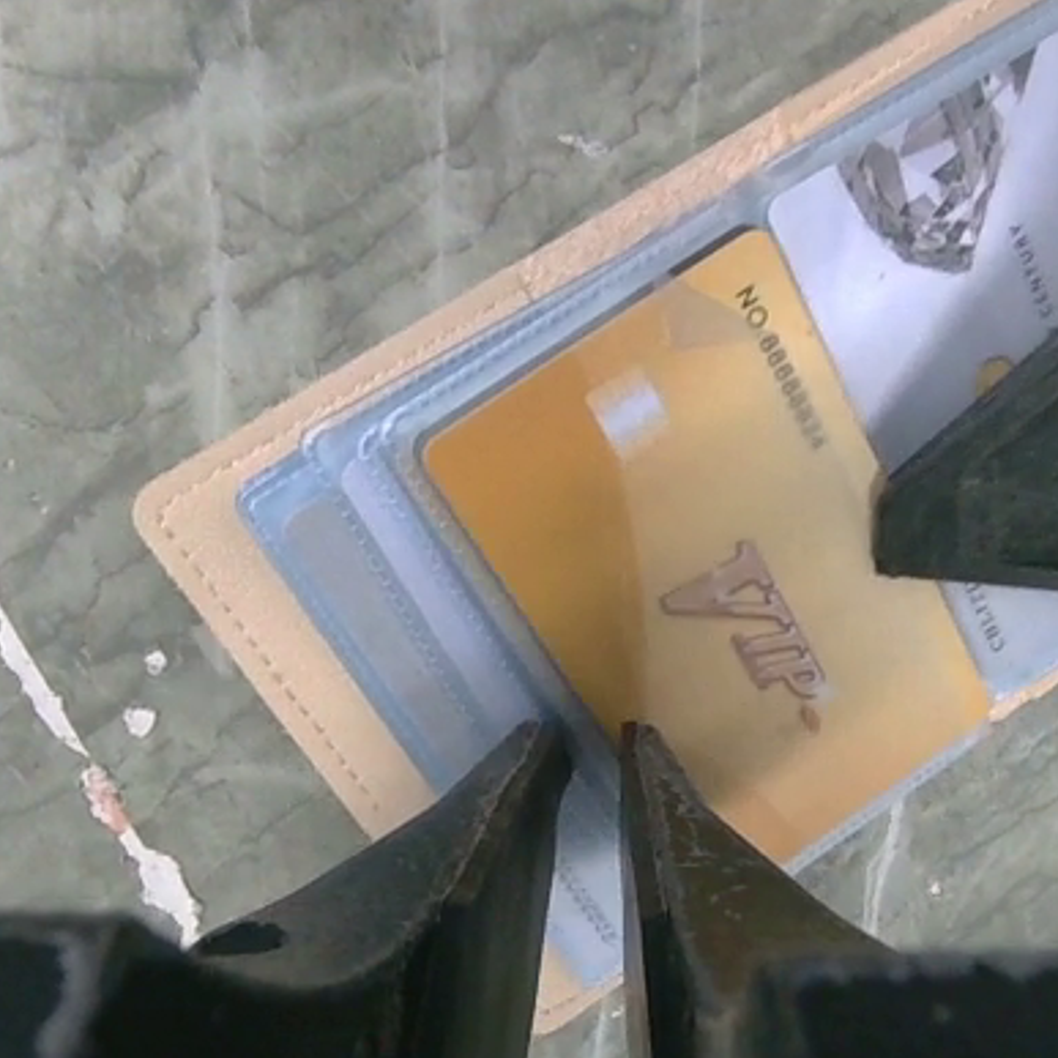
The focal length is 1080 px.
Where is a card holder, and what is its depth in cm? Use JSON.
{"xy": [950, 206], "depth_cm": 15.4}
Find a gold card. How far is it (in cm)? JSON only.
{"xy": [665, 490], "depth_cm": 15.1}
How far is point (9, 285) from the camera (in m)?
0.128
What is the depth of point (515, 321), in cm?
14.4
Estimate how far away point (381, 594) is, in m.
0.148
